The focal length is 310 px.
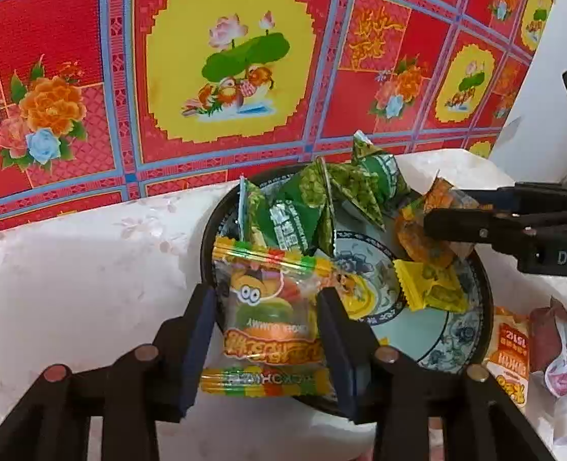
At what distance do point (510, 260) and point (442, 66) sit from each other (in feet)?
0.660

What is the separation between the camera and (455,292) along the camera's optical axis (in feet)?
0.531

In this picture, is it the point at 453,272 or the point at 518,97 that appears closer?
the point at 453,272

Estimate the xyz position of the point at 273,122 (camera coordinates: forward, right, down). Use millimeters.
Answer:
(224, -7, -80)

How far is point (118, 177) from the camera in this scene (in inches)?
7.56

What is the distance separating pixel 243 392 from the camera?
97 mm

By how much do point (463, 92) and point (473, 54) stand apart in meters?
0.053

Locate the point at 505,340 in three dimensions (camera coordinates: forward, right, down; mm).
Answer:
(137, 126, 64)

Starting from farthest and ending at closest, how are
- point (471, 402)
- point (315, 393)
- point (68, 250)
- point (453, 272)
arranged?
1. point (453, 272)
2. point (68, 250)
3. point (315, 393)
4. point (471, 402)

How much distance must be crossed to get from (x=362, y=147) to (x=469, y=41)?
215 mm

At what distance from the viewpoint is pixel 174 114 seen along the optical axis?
0.181 metres

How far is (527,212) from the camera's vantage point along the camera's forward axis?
0.170m

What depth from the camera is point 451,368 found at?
131 millimetres

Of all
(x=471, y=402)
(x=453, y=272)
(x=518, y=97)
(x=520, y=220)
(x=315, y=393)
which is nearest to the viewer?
(x=471, y=402)

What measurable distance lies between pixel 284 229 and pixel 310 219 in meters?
0.014

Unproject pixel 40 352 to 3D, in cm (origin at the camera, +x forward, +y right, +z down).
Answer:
(10.9, -11.6, 6.2)

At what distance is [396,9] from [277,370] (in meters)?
0.257

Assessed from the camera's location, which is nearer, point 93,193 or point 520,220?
point 520,220

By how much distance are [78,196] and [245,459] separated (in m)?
0.193

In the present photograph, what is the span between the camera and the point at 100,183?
188 mm

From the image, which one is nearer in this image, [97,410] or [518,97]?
[97,410]

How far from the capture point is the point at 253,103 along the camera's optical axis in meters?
0.204

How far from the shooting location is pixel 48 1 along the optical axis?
0.091 meters
